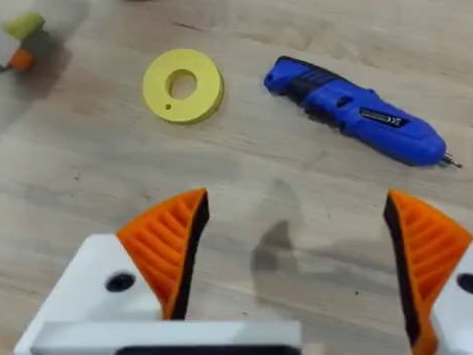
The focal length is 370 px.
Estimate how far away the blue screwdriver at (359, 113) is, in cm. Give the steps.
Physical size ≈ 22.2 cm
Edge pixels: (271, 70), (451, 157)
Size in pixels = √((451 - 271)² + (157 - 70)²) = 200 px
Distance from the camera = focal length · physical size / size in pixels = 370 · 22.2 / 200 = 41.1 cm
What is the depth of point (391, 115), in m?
0.382
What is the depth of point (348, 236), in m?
0.406
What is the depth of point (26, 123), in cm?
44.1
